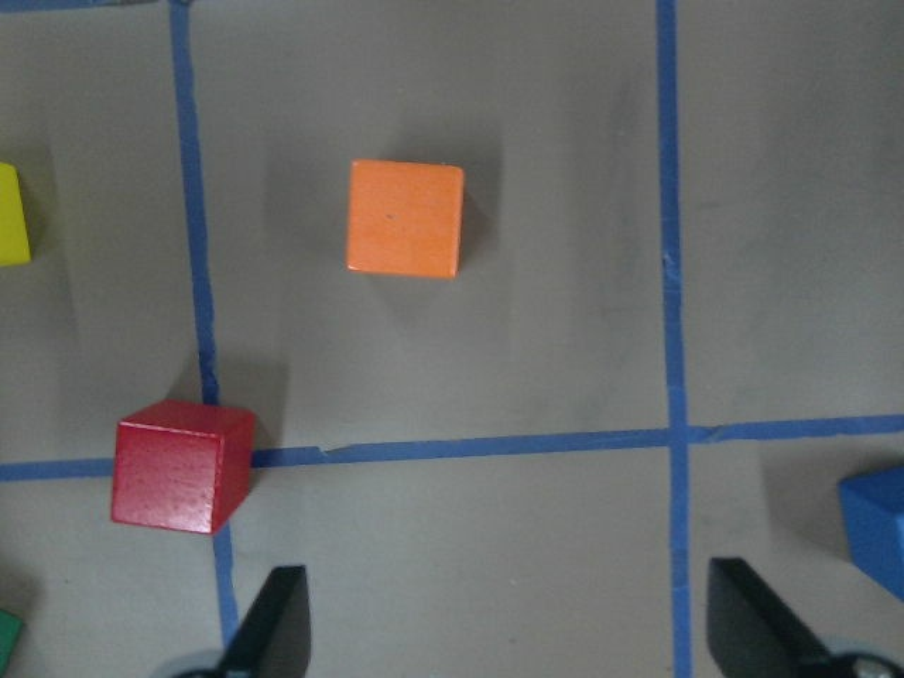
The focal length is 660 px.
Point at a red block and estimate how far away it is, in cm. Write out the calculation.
Pixel: (184, 452)
Edge pixels: (115, 458), (249, 473)
Size in pixels = sqrt((249 - 115)**2 + (473 - 458)**2) = 135 px
Physical size ~ 6.4 cm
Distance from the camera = focal length * physical size / size in pixels = 660 * 6.4 / 135 = 31.3 cm
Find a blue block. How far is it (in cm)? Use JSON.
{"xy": [873, 495], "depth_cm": 32.8}
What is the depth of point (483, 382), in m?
0.34
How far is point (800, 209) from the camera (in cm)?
33.7
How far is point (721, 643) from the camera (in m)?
0.14
